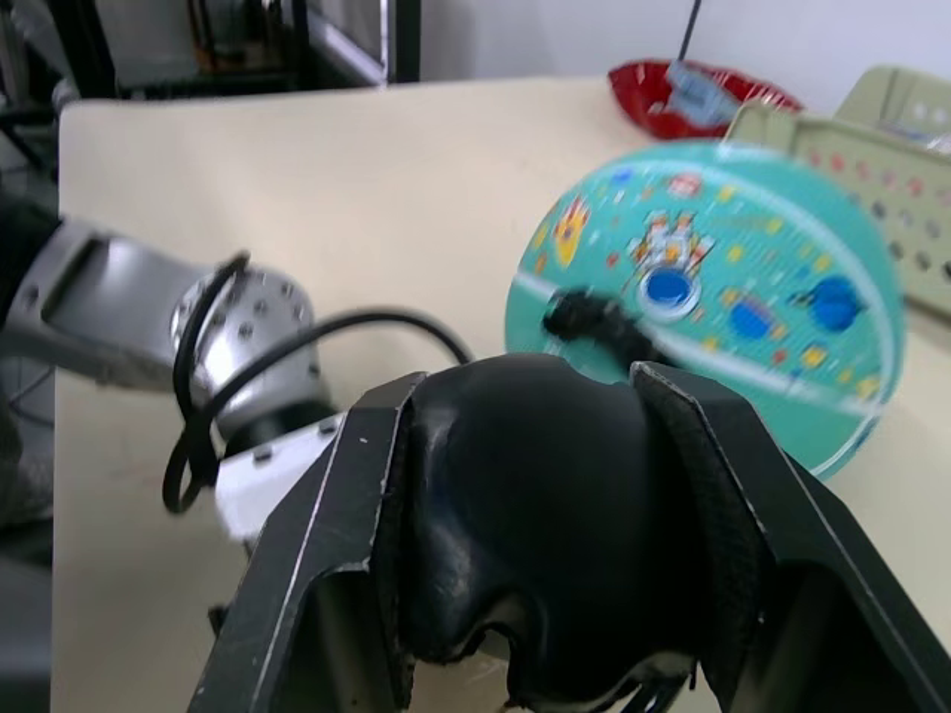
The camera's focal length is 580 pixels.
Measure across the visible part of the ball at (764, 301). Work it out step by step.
Real size ≈ 14.8 cm
Opposite edges: (548, 213), (900, 357)
Size in the image = √((900 − 548)² + (357 − 213)²) = 380 px
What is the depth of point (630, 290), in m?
0.212
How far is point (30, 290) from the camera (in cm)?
22.1
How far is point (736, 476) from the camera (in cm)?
6.3
